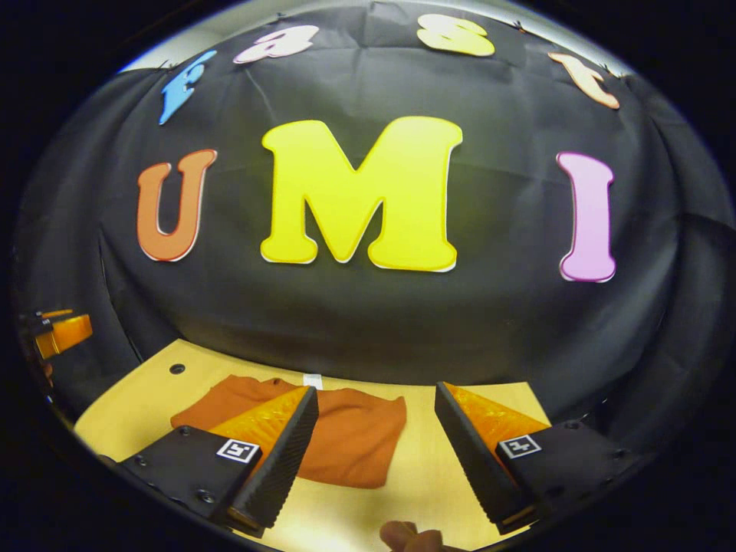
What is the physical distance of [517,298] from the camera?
422 mm

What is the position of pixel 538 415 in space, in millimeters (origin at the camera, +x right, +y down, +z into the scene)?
(412, 384, 393)

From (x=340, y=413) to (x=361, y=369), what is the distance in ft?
0.471

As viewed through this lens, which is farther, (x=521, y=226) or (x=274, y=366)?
(x=274, y=366)

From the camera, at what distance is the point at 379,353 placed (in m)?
0.525

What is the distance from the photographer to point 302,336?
1.716 ft

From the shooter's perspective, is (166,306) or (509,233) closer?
(509,233)

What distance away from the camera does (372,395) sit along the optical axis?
20.57 inches

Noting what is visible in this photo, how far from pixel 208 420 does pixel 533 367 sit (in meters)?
0.794

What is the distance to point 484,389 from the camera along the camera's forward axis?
526 millimetres

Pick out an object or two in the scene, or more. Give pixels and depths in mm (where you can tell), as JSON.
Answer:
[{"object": "table", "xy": [420, 475]}, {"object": "small white tag", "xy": [313, 380], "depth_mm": 569}, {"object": "garment", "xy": [343, 437], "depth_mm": 373}]

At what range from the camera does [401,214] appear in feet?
1.302

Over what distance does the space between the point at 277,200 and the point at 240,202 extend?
0.280ft

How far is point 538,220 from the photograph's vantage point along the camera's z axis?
36.1 cm

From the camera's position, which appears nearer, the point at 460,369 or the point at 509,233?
the point at 509,233

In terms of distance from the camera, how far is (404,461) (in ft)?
1.095

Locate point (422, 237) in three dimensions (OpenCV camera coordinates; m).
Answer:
(0.092, -0.075, 0.407)

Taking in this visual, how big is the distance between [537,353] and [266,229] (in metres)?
0.693
